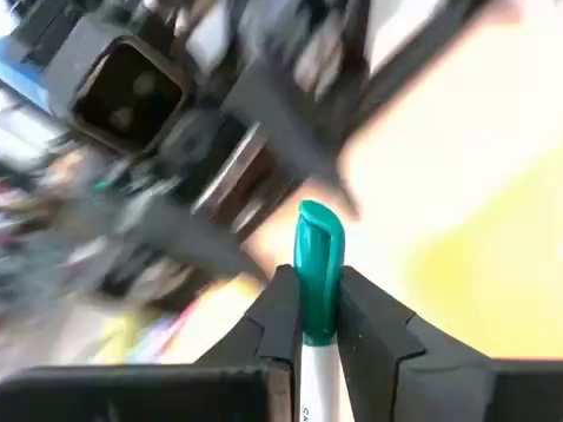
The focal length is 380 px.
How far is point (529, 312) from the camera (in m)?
0.26
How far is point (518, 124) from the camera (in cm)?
33.7
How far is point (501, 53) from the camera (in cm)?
43.3
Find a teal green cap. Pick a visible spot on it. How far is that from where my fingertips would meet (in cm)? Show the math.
Where the fingertips would meet: pixel (312, 280), depth ≈ 11.0 cm
Teal green cap: pixel (319, 232), depth ≈ 9.7 cm
Ahead = object depth - fingertip depth = 9.7 - 11.0 = -1.3 cm
Right of the fingertips ≈ 0.1 cm
Down from the fingertips ≈ -1.4 cm
Total distance = √(ahead² + right² + down²) = √((-1.3)² + 0.1² + (-1.4)²) = 1.9 cm
